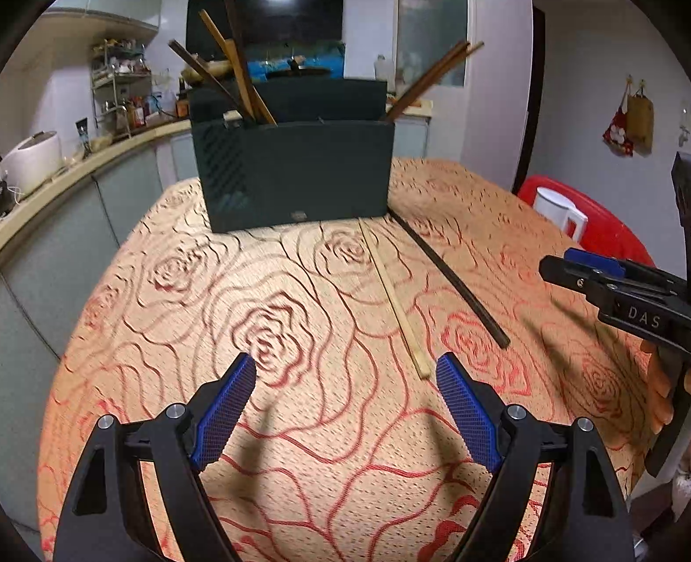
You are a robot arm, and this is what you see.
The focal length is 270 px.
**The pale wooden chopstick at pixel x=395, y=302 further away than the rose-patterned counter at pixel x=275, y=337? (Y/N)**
Y

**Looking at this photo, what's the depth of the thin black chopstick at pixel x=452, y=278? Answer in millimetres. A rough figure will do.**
I'd say 223 mm.

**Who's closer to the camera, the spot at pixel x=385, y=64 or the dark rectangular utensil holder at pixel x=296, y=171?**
The dark rectangular utensil holder at pixel x=296, y=171 is nearer the lens.

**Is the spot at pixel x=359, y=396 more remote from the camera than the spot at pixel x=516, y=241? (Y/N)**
N

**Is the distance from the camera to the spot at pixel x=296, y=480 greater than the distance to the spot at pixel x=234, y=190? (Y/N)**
N

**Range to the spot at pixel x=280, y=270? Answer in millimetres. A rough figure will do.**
230 mm, roughly.

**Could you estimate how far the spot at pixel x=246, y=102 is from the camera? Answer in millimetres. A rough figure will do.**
199 mm.

